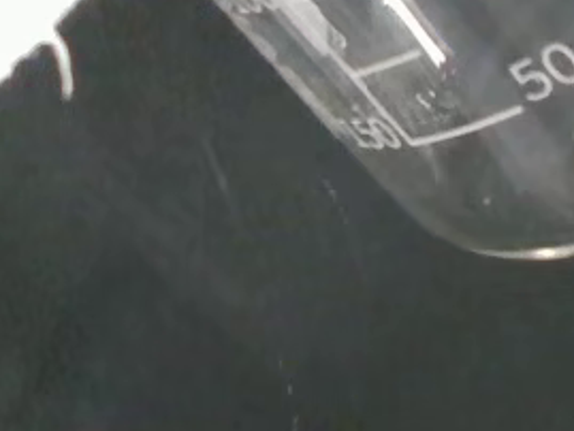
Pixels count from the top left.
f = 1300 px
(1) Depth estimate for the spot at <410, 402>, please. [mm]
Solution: about 342 millimeters
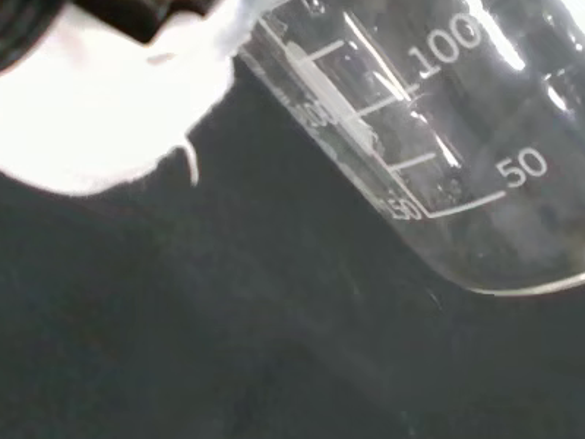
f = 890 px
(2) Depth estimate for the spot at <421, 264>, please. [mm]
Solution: about 328 millimeters
